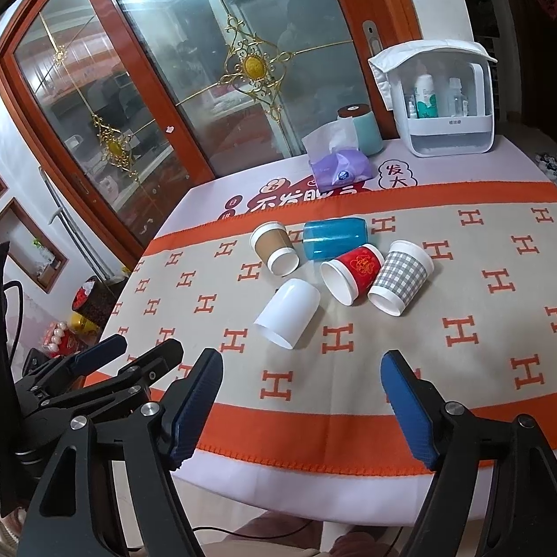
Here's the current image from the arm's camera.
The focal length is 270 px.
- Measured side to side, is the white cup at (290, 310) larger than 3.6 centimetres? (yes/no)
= Yes.
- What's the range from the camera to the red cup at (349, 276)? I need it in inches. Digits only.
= 14.9
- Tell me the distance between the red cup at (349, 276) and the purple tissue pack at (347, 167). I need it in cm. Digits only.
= 35.2
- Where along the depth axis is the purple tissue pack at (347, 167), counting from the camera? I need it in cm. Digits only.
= 59.7
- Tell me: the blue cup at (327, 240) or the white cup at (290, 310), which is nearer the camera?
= white cup
